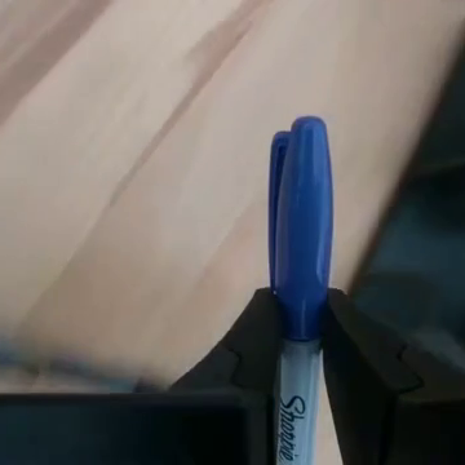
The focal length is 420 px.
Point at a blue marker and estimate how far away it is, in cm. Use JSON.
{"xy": [301, 169], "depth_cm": 9.5}
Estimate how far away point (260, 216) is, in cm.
20.9
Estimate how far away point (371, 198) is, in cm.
23.9
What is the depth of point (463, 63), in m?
0.264
